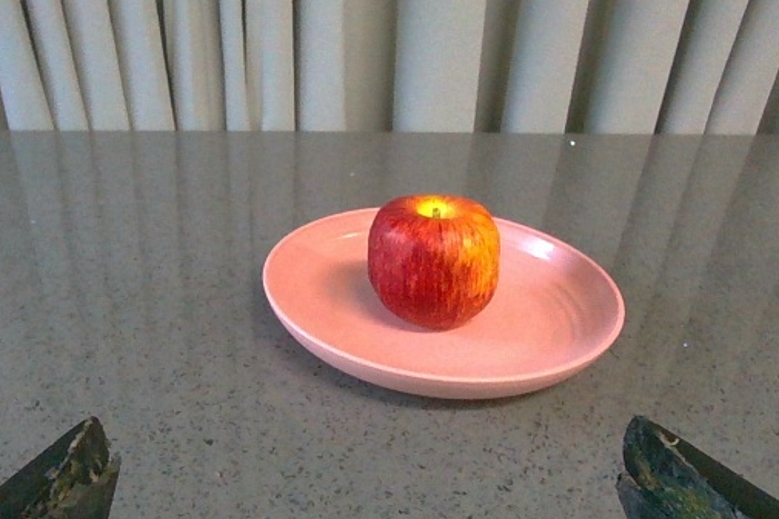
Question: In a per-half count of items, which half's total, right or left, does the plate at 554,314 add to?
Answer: right

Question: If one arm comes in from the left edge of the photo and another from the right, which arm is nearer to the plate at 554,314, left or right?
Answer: right

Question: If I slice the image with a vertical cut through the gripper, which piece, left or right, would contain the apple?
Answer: right

